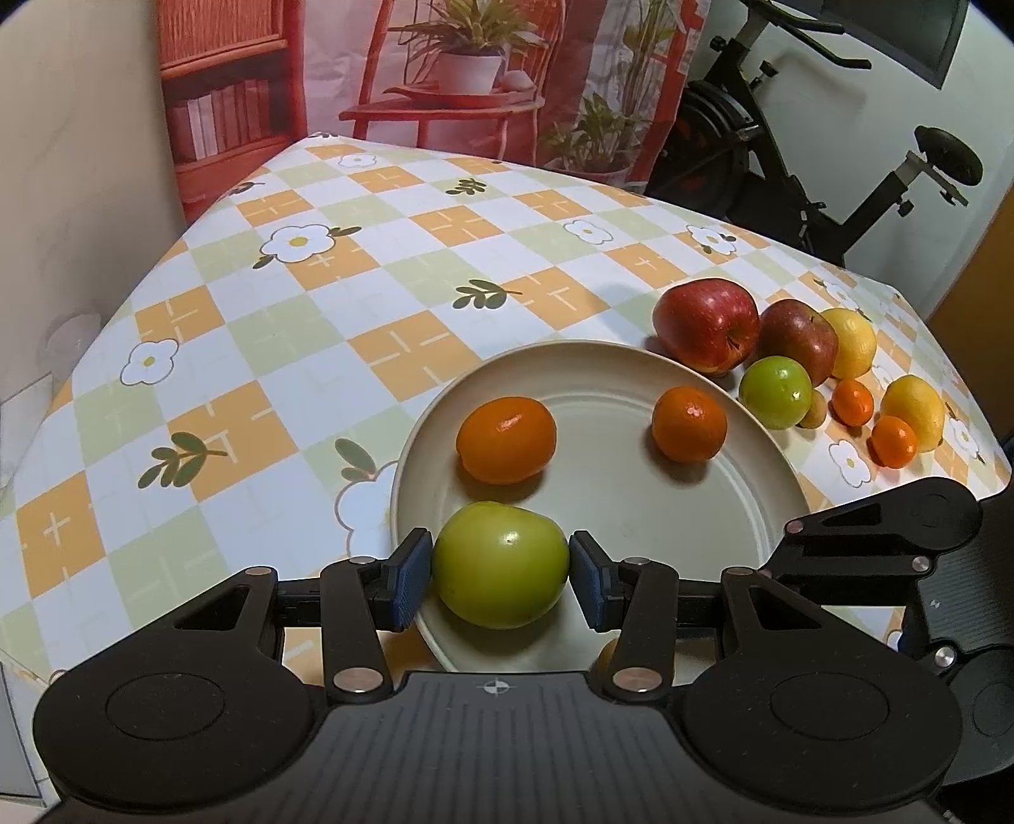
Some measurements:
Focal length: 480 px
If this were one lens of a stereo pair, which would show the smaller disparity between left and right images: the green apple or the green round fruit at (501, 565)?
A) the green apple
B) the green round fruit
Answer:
A
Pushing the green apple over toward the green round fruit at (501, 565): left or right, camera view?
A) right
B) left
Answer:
B
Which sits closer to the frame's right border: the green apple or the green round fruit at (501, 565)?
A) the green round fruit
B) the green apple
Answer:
B
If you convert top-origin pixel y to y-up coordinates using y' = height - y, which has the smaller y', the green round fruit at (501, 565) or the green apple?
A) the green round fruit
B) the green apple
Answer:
A
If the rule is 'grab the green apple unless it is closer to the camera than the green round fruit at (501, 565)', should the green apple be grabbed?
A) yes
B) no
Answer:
A
